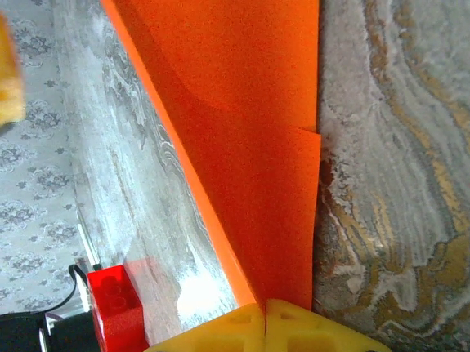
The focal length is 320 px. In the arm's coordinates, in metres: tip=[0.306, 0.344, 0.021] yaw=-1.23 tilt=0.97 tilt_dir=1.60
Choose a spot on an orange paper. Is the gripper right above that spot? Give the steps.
Orange paper: at (227, 67)
Going straight down, the gripper lands at: (283, 310)
Error right in the picture ≈ -0.007 m
Error up in the picture ≈ 0.070 m
Picture right, in the arm's axes = (cos(yaw), sin(yaw)) = (cos(-1.23), sin(-1.23)) = (0.334, -0.942)
Picture up, in the arm's axes = (-sin(yaw), cos(yaw)) = (0.942, 0.334)
Move = error right · picture right + error up · picture up = -0.007 · (0.334, -0.942) + 0.070 · (0.942, 0.334) = (0.064, 0.030) m
New position = tip + move = (0.306, 0.344) + (0.064, 0.030) = (0.370, 0.374) m
Distance to move = √(0.064² + 0.030²) = 0.071 m
Lined up (within 0.02 m)? 0.071 ≥ 0.02, so no
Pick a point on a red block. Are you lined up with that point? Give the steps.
Red block: at (117, 305)
Going straight down, the gripper lands at: (283, 310)
Error right in the picture ≈ -0.200 m
Error up in the picture ≈ -0.083 m
Picture right, in the arm's axes = (cos(yaw), sin(yaw)) = (cos(-1.23), sin(-1.23)) = (0.334, -0.942)
Picture up, in the arm's axes = (-sin(yaw), cos(yaw)) = (0.942, 0.334)
Move = error right · picture right + error up · picture up = -0.200 · (0.334, -0.942) + (-0.083) · (0.942, 0.334) = (-0.145, 0.161) m
New position = tip + move = (0.306, 0.344) + (-0.145, 0.161) = (0.161, 0.505) m
Distance to move = √((-0.145)² + 0.161²) = 0.217 m
Lined up (within 0.02 m)? 0.217 ≥ 0.02, so no
